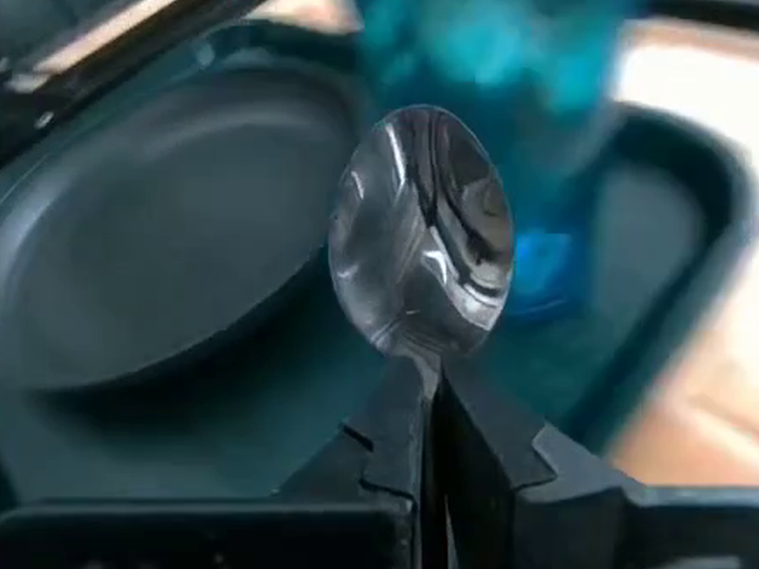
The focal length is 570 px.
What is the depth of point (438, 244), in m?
0.116
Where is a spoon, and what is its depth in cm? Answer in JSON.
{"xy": [422, 253], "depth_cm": 11.6}
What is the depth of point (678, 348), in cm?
21.3
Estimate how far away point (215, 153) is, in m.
0.388
